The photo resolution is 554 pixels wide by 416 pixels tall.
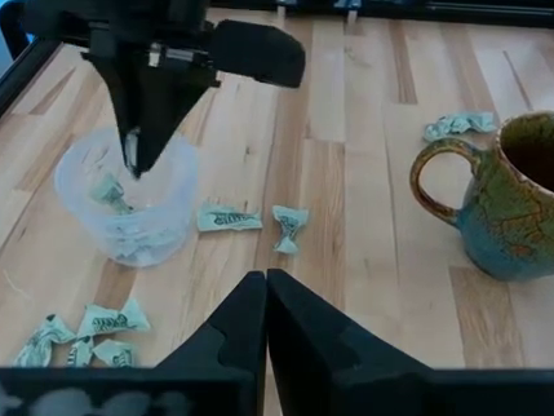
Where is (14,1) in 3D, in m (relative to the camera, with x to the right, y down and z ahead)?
(-0.367, -0.289, 0.549)

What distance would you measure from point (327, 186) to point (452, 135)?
0.167 m

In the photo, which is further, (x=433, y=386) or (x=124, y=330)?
(x=124, y=330)

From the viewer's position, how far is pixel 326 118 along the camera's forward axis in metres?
0.492

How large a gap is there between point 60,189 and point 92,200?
0.176ft

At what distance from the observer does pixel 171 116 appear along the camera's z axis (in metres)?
0.270

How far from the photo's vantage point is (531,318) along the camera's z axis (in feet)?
1.138

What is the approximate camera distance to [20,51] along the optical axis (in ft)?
1.957

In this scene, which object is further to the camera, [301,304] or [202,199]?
[202,199]

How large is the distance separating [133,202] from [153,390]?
0.369m

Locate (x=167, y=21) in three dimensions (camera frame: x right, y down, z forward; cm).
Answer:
(-6.4, -10.9, 23.9)

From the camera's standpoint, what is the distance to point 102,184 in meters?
0.347

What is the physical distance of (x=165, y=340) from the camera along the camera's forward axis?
308 millimetres

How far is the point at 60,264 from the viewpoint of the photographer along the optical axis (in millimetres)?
341

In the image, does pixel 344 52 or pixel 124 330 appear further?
pixel 344 52

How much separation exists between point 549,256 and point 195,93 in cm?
26.9

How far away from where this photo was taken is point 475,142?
1.571 ft

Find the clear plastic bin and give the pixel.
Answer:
[80,185]
